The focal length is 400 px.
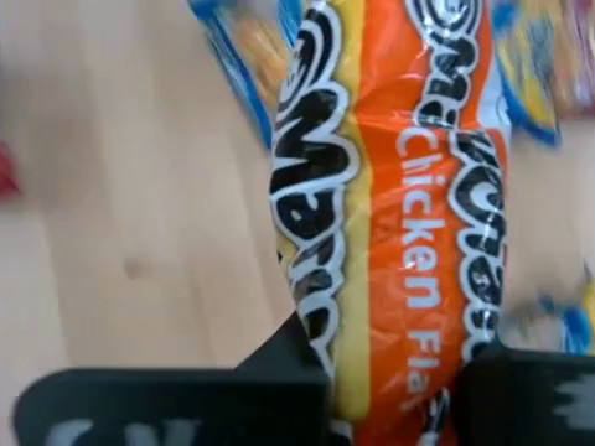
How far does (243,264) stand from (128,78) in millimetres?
169

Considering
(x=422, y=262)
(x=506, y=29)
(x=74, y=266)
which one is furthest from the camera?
(x=506, y=29)

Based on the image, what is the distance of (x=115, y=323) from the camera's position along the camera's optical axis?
0.956 feet

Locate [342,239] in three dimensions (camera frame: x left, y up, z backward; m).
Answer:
(-0.007, -0.003, -0.065)

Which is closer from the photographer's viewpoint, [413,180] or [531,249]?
[413,180]

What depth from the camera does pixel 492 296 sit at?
6.4 centimetres

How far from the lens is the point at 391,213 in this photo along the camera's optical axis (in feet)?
0.211

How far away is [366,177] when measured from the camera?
0.066m

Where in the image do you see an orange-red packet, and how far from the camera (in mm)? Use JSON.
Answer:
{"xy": [402, 212], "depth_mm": 64}

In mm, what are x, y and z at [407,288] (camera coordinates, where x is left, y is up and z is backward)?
(-17, -10, -63)

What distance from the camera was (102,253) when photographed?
296 millimetres

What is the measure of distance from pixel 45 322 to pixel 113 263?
0.059 metres

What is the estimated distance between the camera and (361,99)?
0.067 m

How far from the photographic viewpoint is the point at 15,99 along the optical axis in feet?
0.990

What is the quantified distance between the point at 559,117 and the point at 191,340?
1.182 ft

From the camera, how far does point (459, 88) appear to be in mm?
70

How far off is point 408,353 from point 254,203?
263 mm

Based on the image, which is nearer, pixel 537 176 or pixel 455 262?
pixel 455 262
